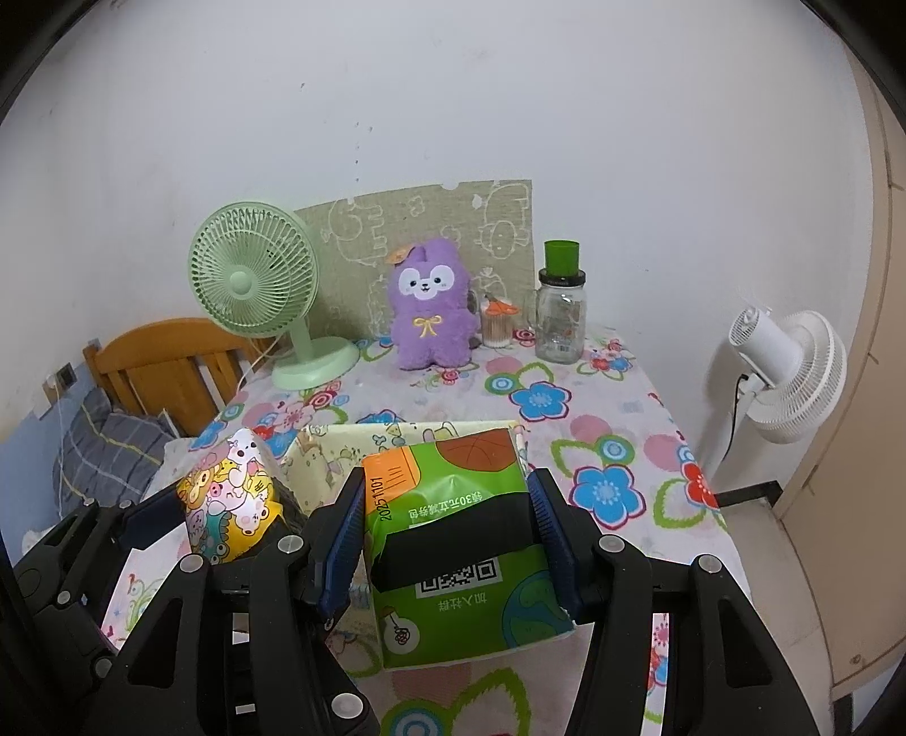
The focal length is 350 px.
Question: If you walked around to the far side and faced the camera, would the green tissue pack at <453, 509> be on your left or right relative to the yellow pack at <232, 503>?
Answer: Left

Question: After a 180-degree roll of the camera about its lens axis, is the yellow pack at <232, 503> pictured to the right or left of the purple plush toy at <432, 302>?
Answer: Right

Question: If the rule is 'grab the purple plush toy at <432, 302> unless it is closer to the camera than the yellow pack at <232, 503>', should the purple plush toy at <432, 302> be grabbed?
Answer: Yes

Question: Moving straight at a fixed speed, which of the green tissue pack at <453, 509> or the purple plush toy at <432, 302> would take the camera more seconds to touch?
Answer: The purple plush toy

